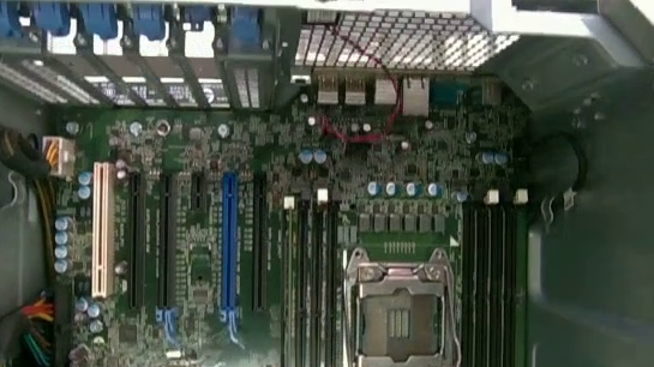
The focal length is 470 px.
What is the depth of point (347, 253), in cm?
32.3
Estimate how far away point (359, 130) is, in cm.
32.3
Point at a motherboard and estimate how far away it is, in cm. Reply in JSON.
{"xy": [244, 251], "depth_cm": 32.0}
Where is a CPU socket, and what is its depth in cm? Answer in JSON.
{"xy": [401, 338], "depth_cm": 32.2}
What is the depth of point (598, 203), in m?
0.263
